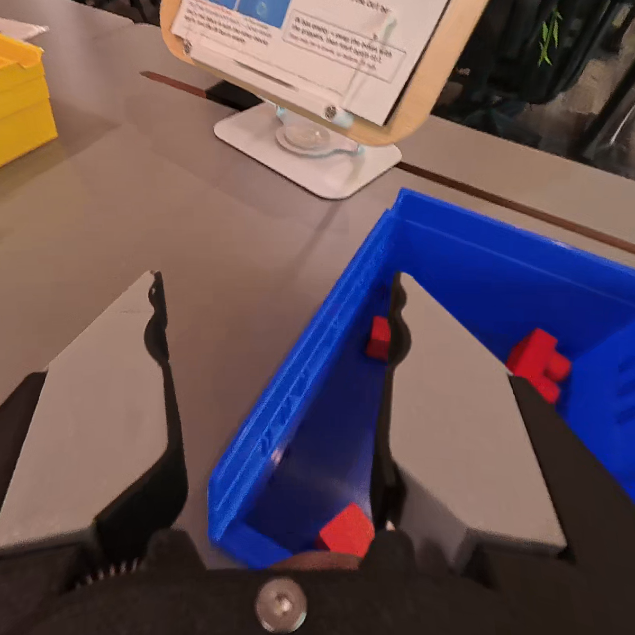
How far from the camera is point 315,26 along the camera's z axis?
0.41 m

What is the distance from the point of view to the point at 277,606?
5.2 centimetres

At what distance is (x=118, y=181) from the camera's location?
1.586 feet

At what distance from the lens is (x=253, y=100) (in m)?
0.65

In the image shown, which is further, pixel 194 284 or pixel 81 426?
pixel 194 284

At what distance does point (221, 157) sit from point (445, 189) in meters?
0.29

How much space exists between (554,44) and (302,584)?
1894 millimetres

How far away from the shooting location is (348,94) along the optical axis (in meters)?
0.40

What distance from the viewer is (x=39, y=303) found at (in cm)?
36.1

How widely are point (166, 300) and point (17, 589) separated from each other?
35.2 cm

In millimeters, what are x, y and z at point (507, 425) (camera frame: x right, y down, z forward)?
(34, 20, 82)

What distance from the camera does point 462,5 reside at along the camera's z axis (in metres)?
0.36

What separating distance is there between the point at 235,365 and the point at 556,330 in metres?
0.28

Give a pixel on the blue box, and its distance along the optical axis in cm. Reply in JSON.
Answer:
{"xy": [629, 420], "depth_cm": 30.0}

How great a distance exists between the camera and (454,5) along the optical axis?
359 millimetres

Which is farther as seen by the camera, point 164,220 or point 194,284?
point 164,220

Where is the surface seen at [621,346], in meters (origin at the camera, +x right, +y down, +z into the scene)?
(0.230, 0.022, 0.351)

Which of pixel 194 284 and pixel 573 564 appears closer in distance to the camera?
pixel 573 564
